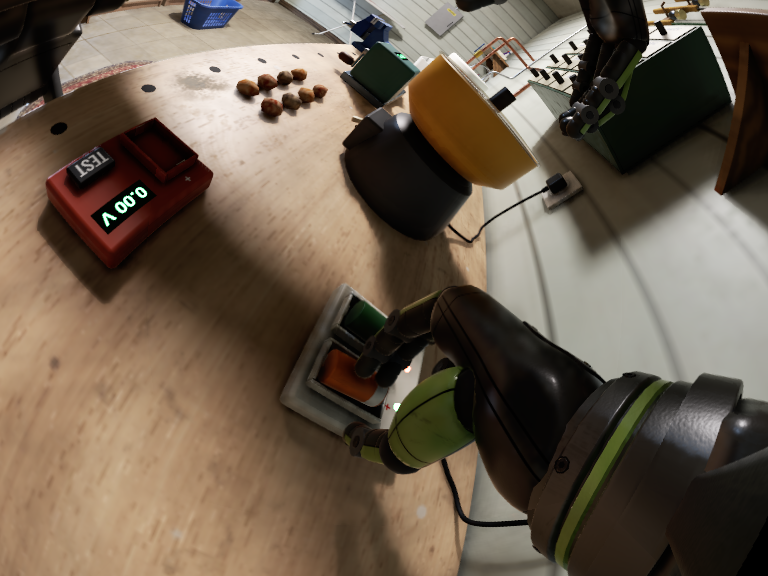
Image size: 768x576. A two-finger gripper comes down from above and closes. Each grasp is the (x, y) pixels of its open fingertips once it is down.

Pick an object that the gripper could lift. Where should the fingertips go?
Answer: [[252, 107], [285, 113]]

